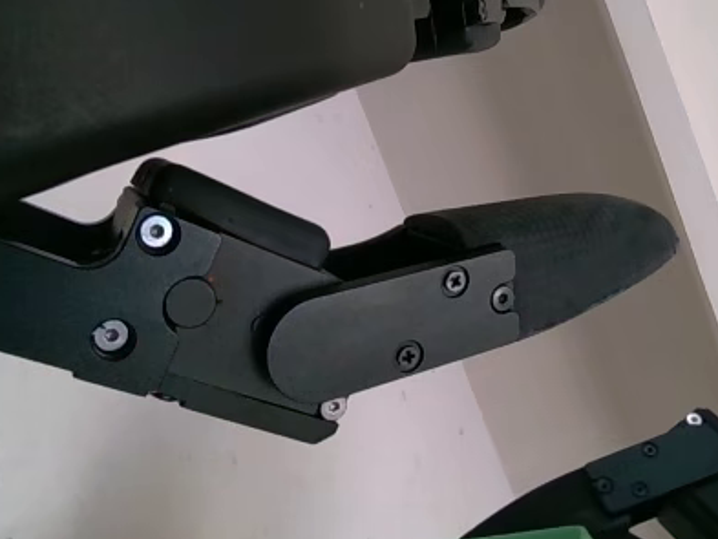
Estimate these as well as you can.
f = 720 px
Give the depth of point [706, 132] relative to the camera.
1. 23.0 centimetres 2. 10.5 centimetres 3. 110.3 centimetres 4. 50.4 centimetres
4. 50.4 centimetres
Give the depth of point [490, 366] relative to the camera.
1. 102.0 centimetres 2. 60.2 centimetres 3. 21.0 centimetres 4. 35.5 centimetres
2. 60.2 centimetres
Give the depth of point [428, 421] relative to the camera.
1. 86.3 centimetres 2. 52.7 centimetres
2. 52.7 centimetres
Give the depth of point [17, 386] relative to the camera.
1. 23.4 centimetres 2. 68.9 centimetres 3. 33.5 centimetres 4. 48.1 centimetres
1. 23.4 centimetres
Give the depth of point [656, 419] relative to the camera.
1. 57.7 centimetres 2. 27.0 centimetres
1. 57.7 centimetres
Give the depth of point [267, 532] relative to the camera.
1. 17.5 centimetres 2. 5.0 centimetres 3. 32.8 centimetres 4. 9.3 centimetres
3. 32.8 centimetres
